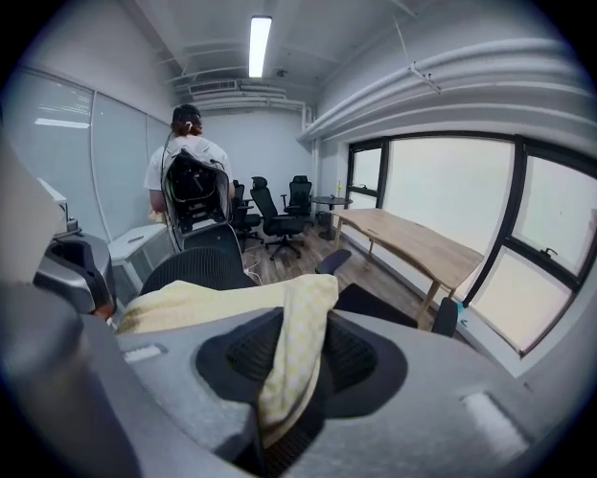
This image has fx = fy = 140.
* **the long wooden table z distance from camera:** 0.92 meters
